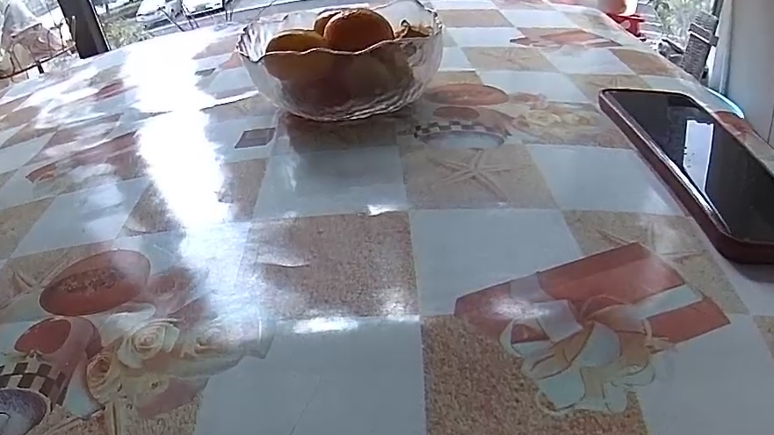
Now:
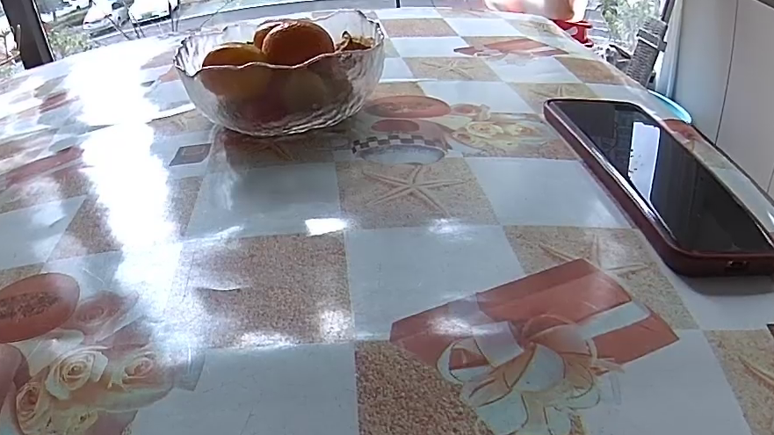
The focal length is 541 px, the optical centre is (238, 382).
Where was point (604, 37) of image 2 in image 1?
[657, 32]
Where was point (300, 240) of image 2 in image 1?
[367, 218]
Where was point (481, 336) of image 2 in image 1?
[541, 313]
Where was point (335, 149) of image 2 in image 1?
[397, 134]
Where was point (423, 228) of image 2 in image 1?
[485, 211]
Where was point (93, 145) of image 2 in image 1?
[149, 131]
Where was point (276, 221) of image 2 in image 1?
[341, 201]
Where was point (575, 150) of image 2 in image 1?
[630, 140]
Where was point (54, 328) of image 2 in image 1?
[126, 301]
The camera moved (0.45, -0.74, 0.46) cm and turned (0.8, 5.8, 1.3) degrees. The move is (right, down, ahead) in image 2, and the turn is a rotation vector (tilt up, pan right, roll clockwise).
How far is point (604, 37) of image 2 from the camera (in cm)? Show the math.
Match in image 1: (657, 32)
Lens distortion: too large to triangulate
Depth by eye ≈ 132.1 cm
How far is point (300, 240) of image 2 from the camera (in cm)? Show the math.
Match in image 1: (367, 218)
Lens distortion: too large to triangulate
Depth by eye ≈ 20.8 cm
